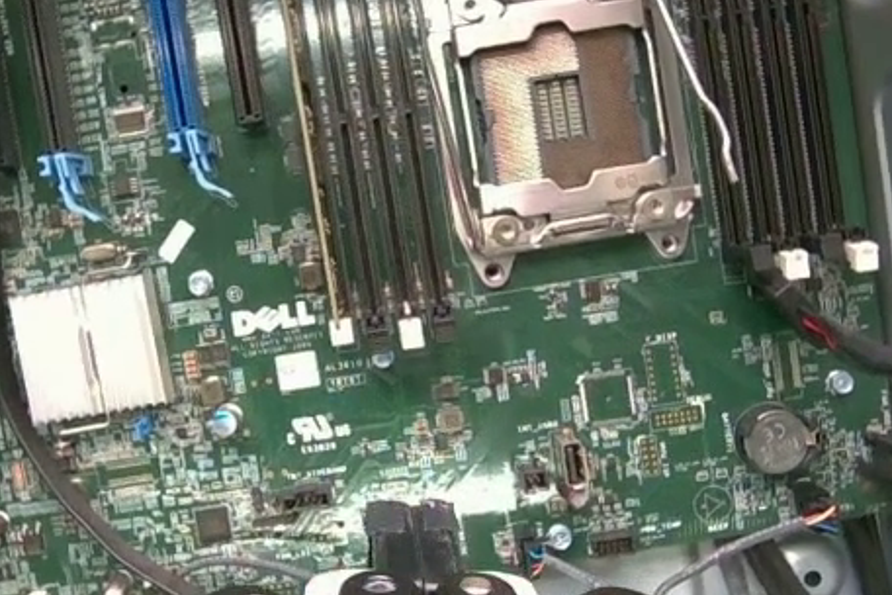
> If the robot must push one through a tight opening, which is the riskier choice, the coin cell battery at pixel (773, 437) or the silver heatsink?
The silver heatsink
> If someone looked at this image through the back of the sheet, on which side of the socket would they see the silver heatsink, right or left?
Right
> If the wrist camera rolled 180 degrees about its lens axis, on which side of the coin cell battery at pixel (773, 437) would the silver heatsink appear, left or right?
Right
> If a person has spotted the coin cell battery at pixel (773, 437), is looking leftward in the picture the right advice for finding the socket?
Yes
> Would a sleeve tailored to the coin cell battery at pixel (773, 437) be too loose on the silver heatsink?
No
